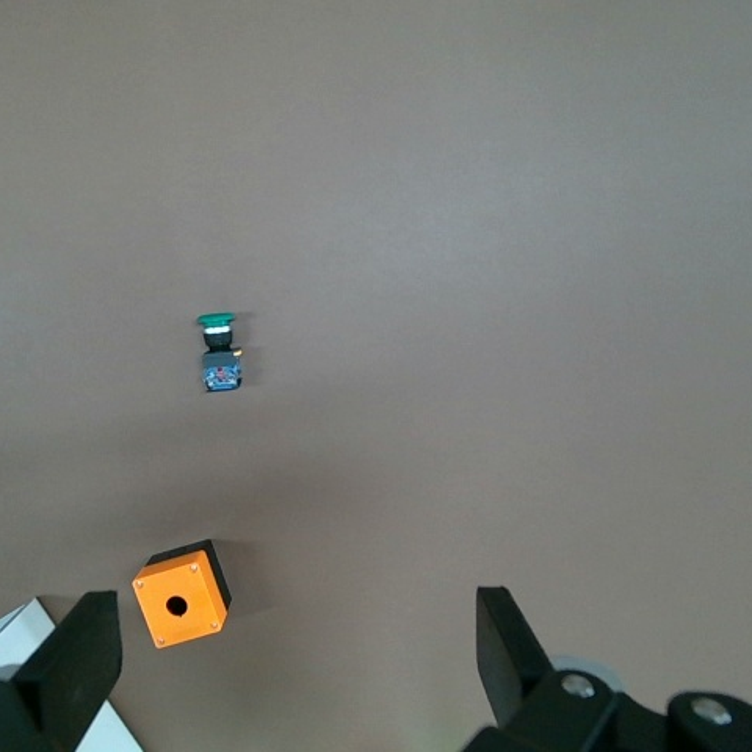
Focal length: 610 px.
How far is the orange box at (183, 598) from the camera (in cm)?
63.0
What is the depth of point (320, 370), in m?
0.644
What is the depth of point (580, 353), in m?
0.636
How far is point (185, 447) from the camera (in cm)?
65.7
